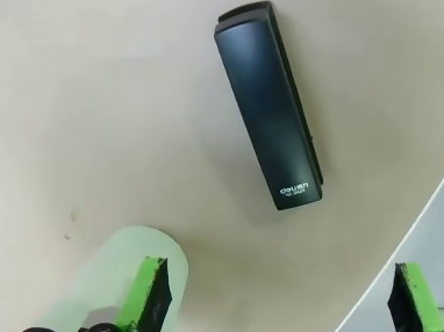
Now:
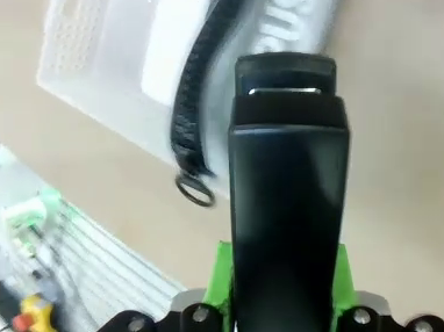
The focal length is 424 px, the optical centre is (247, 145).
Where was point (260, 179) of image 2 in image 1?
moved
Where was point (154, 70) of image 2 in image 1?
out of view
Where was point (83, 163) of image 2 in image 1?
out of view
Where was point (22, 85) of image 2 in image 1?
out of view
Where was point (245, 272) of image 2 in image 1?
on the gripper
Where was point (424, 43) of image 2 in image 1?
out of view
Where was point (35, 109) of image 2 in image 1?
out of view
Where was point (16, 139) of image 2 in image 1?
out of view
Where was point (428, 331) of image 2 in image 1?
on the gripper
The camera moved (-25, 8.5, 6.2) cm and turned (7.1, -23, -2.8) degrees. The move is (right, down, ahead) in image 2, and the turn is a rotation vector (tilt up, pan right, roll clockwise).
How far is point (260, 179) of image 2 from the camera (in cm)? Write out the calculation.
Same point in image 1: it moved, so can't triangulate
Estimated depth: about 9.9 cm
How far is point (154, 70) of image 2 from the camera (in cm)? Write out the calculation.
Same point in image 1: out of view, so can't triangulate
Estimated depth: about 46.6 cm
